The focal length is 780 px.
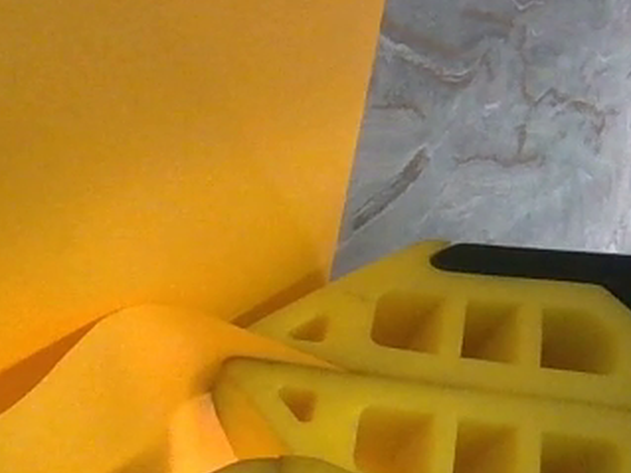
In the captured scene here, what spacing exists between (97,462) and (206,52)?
0.191ft

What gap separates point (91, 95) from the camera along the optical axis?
0.090 m

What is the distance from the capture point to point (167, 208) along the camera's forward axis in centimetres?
10.5

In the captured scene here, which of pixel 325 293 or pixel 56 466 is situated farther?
pixel 325 293

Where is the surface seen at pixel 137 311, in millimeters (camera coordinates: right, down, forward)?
(-25, 10, 107)

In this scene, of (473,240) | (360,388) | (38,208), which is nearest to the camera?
(38,208)

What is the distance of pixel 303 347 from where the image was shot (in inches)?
4.60

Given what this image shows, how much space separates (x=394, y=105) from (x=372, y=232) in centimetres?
2.5

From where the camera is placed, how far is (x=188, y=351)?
0.373ft

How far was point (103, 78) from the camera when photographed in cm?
9.0

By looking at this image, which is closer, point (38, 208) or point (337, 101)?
point (38, 208)

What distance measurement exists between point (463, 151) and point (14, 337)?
4.15 inches

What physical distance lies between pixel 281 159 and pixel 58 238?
0.040 metres

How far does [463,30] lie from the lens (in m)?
0.150

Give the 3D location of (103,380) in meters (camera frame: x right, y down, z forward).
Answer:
(-0.029, 0.020, 0.105)

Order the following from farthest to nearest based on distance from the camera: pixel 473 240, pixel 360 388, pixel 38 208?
1. pixel 473 240
2. pixel 360 388
3. pixel 38 208

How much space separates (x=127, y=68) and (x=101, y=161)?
1.2 centimetres

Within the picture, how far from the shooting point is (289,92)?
0.383 feet

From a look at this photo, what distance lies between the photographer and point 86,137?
91 mm

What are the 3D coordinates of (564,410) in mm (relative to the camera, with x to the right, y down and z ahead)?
(33, 23, 107)

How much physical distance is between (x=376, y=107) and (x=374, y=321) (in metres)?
0.038

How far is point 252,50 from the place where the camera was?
0.108 meters
